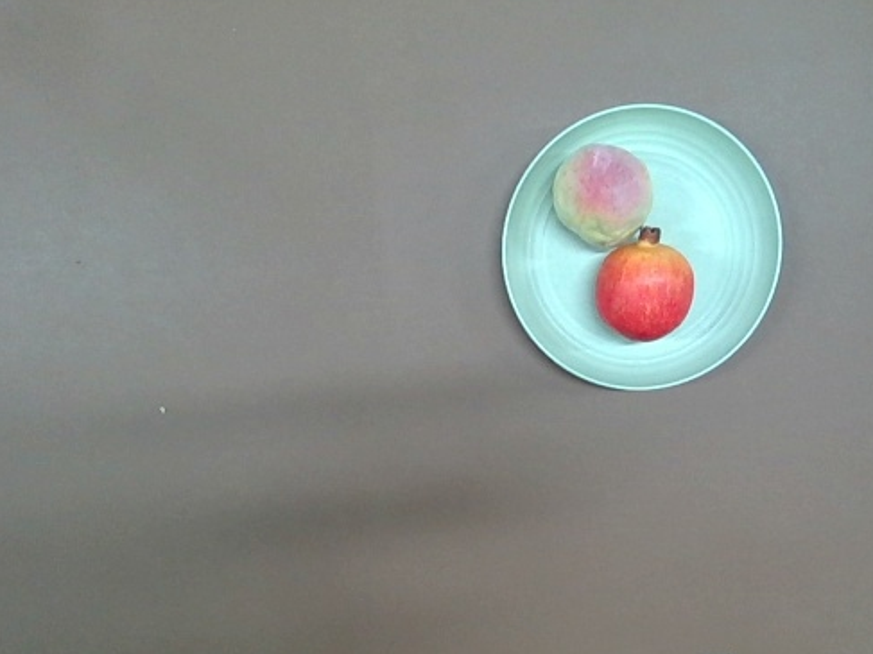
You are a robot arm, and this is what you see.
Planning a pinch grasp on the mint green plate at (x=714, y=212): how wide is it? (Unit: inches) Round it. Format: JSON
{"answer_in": 9}

